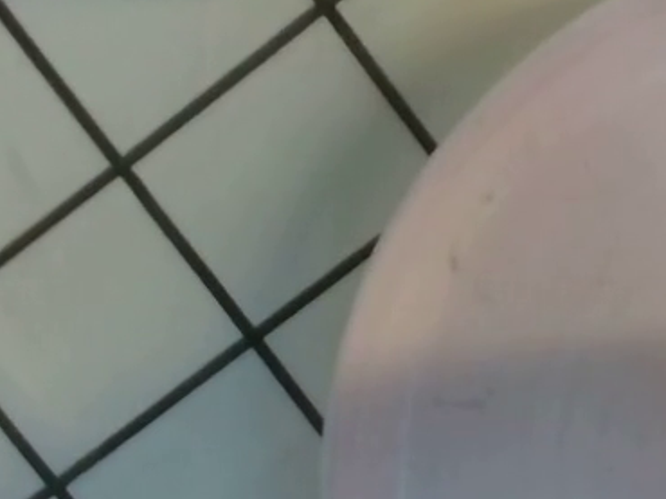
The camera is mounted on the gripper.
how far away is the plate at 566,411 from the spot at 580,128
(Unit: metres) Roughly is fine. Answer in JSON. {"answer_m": 0.05}
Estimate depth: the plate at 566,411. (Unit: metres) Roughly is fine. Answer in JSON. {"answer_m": 0.21}
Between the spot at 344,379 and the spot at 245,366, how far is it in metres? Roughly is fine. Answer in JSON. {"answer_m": 0.03}
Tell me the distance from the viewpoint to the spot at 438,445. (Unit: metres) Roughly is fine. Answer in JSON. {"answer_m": 0.21}
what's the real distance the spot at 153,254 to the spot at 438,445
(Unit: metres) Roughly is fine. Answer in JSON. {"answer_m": 0.07}
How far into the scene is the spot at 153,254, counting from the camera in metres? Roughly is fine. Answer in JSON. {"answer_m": 0.24}
